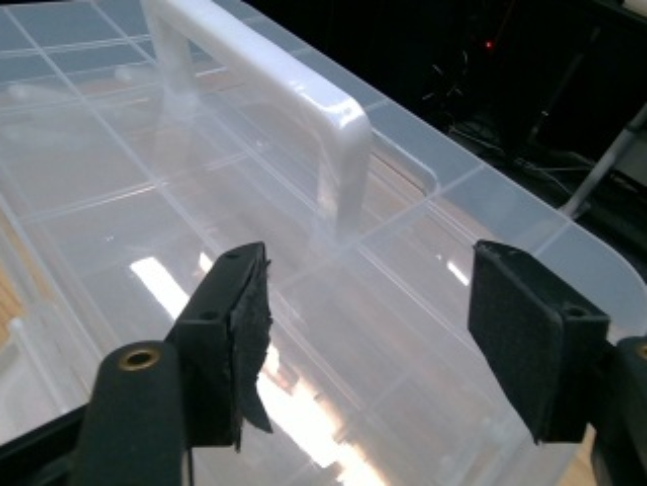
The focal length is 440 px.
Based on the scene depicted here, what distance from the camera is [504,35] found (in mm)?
1744

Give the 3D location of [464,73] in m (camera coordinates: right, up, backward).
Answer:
(0.585, 0.702, -1.808)

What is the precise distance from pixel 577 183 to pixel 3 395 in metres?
1.984

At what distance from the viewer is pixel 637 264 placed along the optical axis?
149.1 cm

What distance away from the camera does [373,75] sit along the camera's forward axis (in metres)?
1.677

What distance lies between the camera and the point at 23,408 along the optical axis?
0.204 metres

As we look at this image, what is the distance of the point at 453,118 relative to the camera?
189.9 cm

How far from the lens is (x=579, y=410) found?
71 mm

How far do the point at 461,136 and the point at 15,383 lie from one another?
6.173 ft

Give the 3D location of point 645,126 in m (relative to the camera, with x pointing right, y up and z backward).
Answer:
(1.012, 0.365, -1.345)

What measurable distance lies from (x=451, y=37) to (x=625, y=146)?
0.733 meters

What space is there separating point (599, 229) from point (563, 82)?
58.6 cm

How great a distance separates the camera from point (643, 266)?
149.0cm

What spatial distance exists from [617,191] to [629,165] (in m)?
0.443

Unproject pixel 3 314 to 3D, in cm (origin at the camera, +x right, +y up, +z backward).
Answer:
(-21.8, -4.9, -30.2)

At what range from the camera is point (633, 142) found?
136.0cm

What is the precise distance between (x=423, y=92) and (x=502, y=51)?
412mm

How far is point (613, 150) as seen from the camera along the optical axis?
4.537 ft
